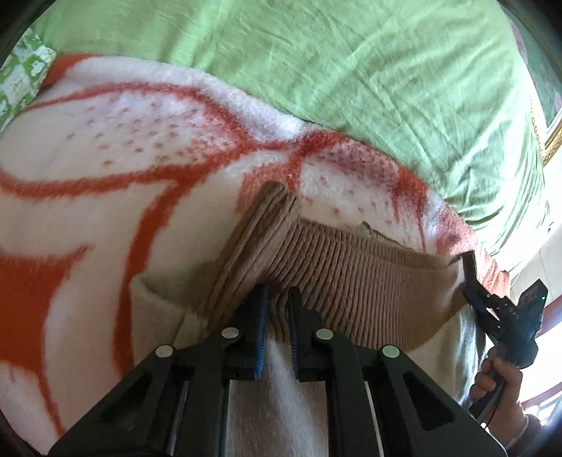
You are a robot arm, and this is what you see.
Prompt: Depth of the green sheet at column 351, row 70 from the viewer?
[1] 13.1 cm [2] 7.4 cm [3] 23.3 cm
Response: 1

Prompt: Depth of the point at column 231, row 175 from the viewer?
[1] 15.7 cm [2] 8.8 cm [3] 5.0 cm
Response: 1

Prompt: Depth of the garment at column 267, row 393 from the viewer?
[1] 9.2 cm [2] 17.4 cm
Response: 1

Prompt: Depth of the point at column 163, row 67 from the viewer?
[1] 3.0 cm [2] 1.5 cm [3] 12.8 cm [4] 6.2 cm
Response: 3

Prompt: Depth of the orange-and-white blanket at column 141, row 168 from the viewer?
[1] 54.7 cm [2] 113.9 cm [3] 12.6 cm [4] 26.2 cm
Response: 3

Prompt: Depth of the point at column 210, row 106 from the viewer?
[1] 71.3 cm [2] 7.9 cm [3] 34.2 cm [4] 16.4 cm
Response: 4

